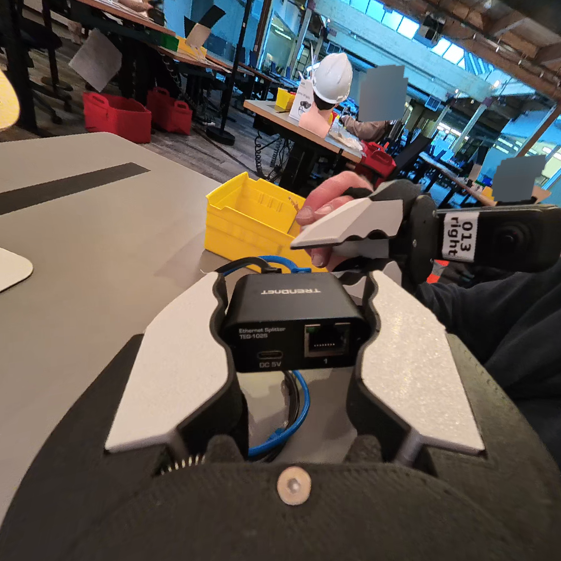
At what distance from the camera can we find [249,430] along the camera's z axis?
0.975 feet

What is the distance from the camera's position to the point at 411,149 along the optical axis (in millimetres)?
2353

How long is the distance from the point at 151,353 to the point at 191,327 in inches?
0.57

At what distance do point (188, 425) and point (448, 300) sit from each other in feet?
1.512

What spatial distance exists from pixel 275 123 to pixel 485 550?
1.986 metres

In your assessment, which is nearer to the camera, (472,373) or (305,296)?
(472,373)

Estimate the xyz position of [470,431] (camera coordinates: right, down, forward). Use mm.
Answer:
(42, 34, 57)

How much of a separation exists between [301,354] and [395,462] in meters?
0.045

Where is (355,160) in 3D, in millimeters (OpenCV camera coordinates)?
(454, -717, 1668)

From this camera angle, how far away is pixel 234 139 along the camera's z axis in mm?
3766

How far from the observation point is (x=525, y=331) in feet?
0.950

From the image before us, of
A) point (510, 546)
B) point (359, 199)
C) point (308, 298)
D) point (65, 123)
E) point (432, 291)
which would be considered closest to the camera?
point (510, 546)

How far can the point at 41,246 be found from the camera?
0.403 metres

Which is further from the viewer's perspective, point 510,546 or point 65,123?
point 65,123

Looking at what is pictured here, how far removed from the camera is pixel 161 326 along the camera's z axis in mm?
93

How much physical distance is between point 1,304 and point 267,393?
313 mm

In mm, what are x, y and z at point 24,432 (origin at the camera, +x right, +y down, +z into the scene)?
(-215, 128, 237)

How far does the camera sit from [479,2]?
489.8 centimetres

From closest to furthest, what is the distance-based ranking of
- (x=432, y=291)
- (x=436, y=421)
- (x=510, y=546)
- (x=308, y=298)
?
(x=510, y=546) < (x=436, y=421) < (x=308, y=298) < (x=432, y=291)

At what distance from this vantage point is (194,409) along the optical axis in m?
0.065

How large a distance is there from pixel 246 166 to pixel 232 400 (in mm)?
3515

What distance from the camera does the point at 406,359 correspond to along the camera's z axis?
76mm

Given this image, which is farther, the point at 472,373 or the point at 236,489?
the point at 472,373
